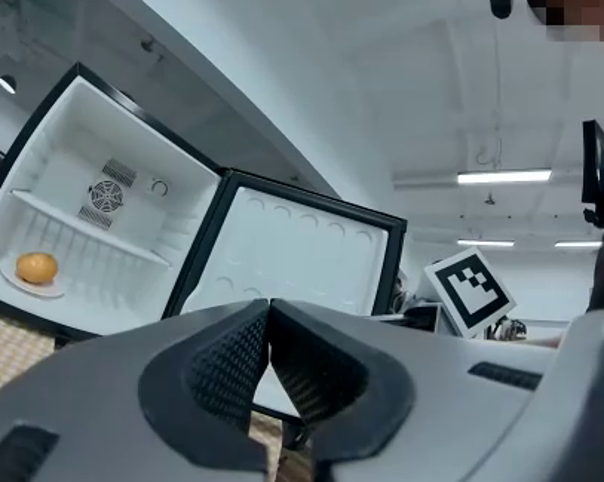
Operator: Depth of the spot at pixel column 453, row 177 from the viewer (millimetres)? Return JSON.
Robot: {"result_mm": 3878}
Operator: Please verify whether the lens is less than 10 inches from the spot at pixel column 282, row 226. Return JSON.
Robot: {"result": false}
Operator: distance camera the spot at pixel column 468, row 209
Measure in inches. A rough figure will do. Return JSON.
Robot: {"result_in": 178}
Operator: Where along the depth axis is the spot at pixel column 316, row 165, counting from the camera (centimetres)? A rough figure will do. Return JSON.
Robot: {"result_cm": 226}
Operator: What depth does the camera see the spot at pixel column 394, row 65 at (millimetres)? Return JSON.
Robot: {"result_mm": 2235}
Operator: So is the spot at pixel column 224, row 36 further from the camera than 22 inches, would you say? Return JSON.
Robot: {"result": true}
